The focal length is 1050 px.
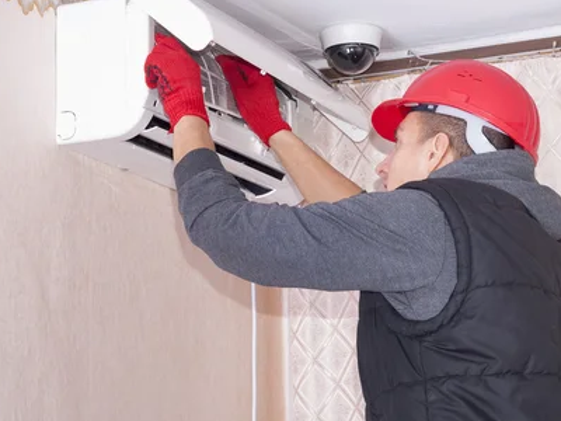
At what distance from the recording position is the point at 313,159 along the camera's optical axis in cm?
219

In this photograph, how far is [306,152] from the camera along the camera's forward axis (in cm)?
219

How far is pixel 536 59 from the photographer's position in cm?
252

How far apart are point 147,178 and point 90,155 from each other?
0.70 ft

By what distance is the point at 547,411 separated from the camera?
61.2 inches

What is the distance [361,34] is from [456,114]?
62 cm

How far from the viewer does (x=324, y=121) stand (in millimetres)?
2705

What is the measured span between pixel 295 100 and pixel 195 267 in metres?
0.45

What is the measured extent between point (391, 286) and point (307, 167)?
71cm

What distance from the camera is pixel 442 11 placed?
7.64 ft

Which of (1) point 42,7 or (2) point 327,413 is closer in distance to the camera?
(1) point 42,7

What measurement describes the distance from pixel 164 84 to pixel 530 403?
805 millimetres

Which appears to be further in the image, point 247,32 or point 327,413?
point 327,413

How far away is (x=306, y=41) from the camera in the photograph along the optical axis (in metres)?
2.47

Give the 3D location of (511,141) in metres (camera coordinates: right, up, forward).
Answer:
(0.39, 0.12, 1.79)

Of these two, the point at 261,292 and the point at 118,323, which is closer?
the point at 118,323

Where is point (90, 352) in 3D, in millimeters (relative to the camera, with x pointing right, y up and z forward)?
(-365, -273, 2020)

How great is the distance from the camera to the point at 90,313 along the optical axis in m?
2.03

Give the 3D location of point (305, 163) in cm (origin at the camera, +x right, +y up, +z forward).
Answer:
(5, 10, 219)

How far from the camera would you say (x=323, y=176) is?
218 centimetres

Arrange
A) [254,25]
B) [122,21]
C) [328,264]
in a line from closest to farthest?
[328,264]
[122,21]
[254,25]

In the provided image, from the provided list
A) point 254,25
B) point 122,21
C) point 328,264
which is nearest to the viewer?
point 328,264

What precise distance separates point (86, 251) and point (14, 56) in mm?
395
